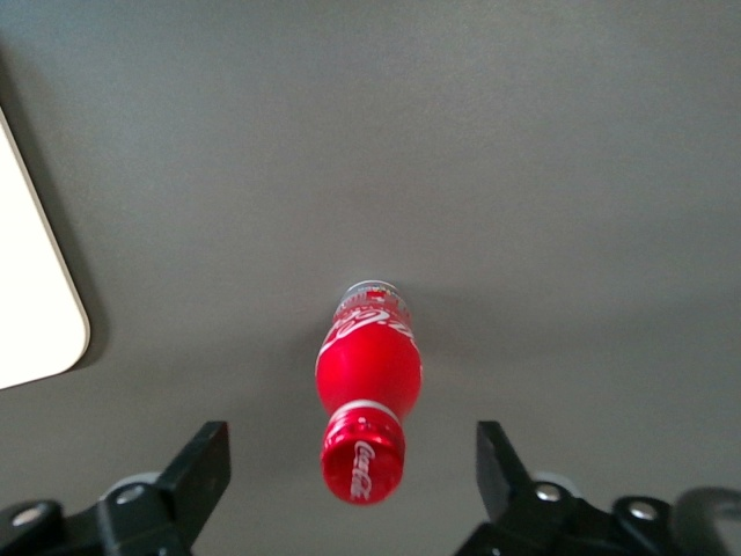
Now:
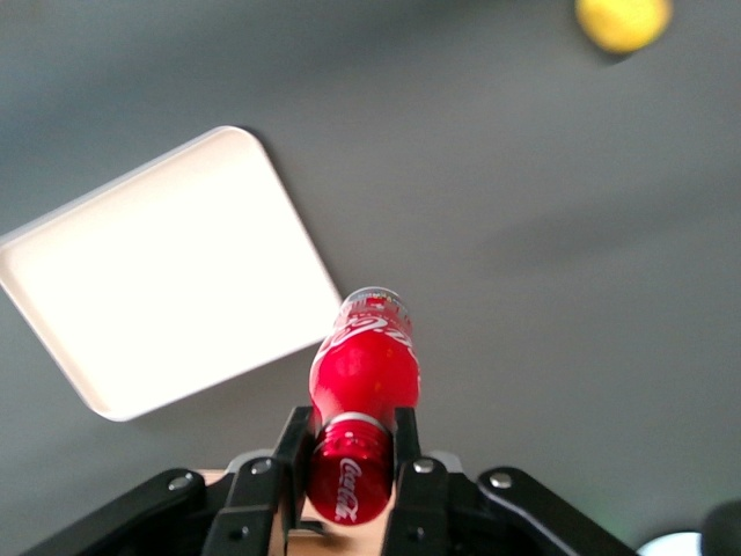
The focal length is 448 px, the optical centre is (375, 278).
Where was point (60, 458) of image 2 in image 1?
out of view
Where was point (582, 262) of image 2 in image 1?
[490, 307]
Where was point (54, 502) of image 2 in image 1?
out of view
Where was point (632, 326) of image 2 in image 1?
[559, 422]
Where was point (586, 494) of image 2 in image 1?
out of view
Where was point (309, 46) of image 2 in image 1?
out of view
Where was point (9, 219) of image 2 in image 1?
out of view
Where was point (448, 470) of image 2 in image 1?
on the gripper
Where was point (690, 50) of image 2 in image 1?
out of view
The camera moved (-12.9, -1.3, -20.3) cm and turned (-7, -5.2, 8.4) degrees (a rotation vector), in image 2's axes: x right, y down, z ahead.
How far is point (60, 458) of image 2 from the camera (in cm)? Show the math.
Match in image 1: out of view, so can't triangulate
Depth ≈ 61.8 cm
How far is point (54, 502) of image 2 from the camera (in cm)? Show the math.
Match in image 1: out of view, so can't triangulate
Depth ≈ 64.1 cm
